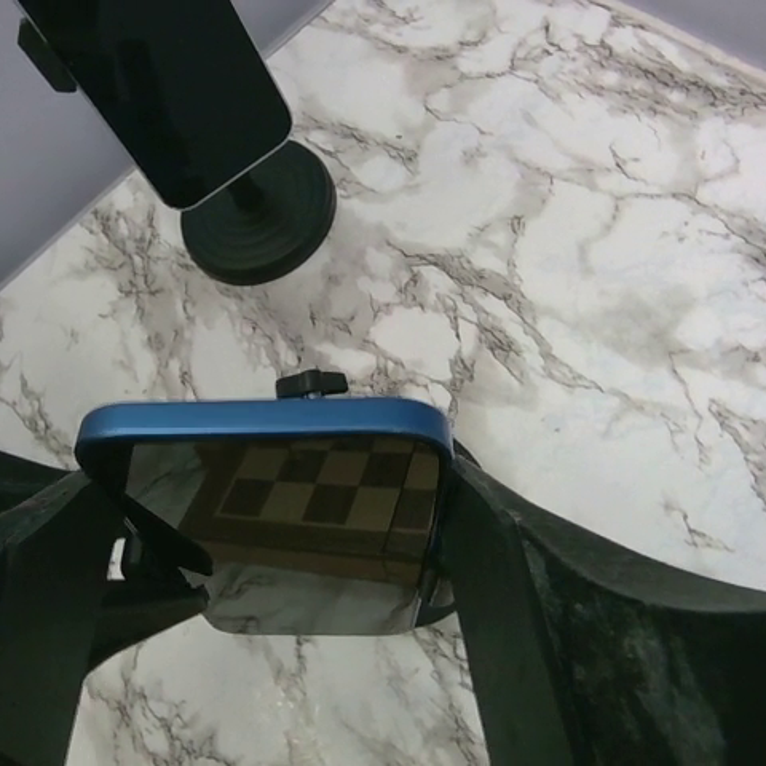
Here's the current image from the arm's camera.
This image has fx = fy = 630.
The gap from the gripper tips to the blue-edged phone at <308, 498> is around 2.0 centimeters.
